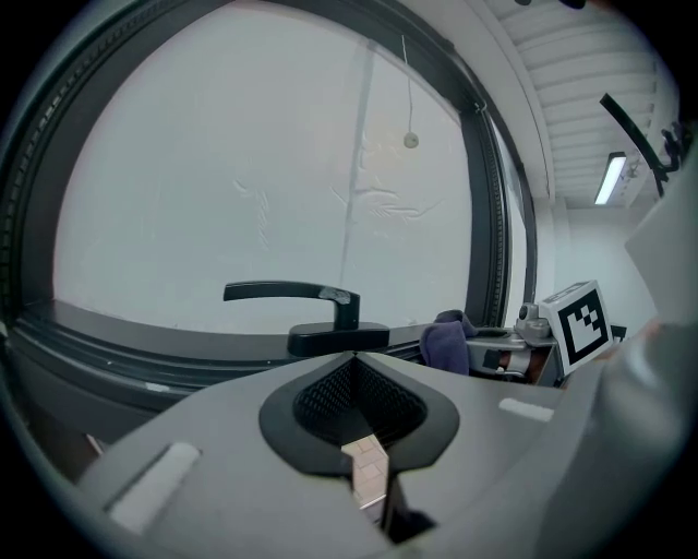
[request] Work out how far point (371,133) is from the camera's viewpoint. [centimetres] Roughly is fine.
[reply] 22 centimetres.
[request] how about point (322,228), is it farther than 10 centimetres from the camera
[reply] Yep.
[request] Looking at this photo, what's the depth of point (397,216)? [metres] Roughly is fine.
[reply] 0.25 metres.
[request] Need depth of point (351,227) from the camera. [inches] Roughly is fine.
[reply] 8 inches.
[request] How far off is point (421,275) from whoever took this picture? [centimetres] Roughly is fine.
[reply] 29 centimetres.
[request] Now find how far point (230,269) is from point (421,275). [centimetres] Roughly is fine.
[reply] 29 centimetres.
